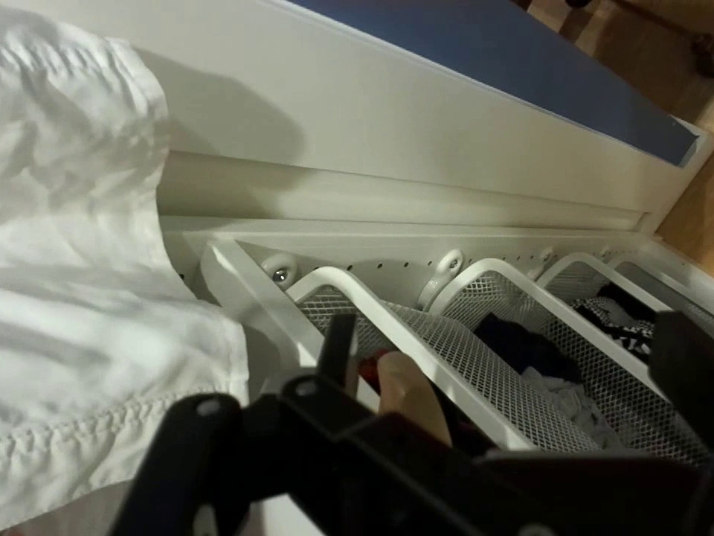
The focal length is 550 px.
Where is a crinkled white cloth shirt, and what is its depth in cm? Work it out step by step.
Position in the image: (73, 337)
Opposite edges: (84, 32), (84, 494)
Span in the image = 494 − 32 = 462 px
Real span ≈ 16.4 cm
Distance from the camera = focal length × real span ÷ span in the image = 550 × 16.4 ÷ 462 = 19.5 cm
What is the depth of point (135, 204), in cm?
24.6
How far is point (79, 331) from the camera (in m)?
0.183
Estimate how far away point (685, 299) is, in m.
0.775
